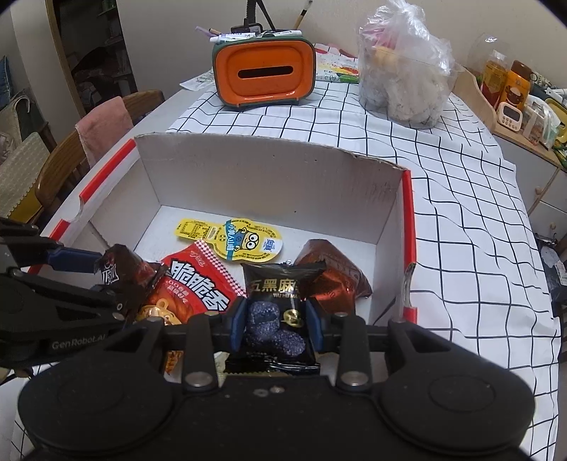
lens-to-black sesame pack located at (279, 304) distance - 13.2 centimetres.
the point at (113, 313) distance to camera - 12.0 centimetres.
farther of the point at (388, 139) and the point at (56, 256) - The point at (388, 139).
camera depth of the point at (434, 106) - 39.2 centimetres.
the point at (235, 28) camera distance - 40.4 centimetres.
